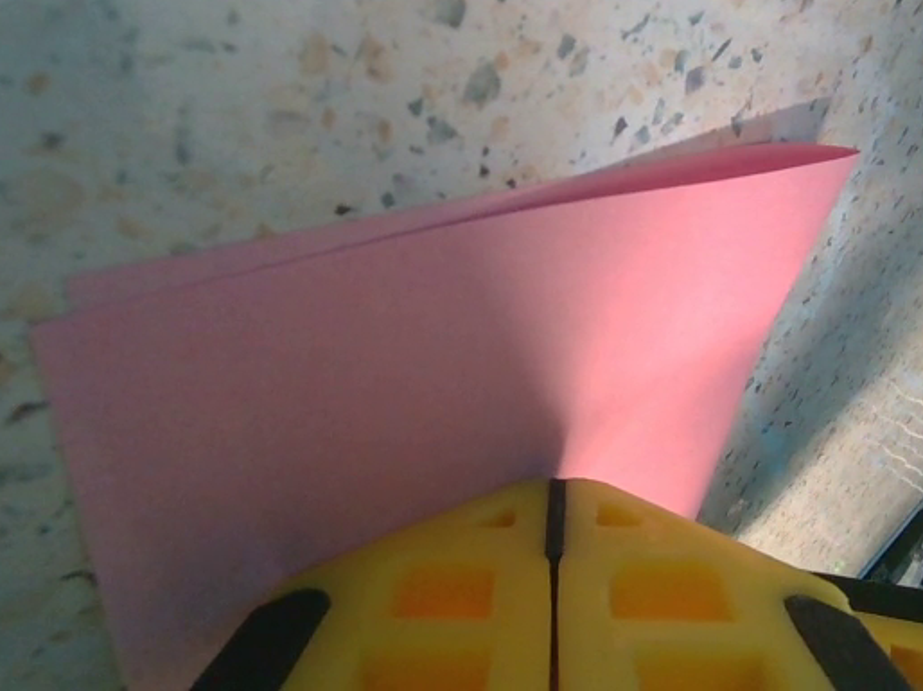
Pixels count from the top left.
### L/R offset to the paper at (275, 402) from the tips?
22 millimetres left.

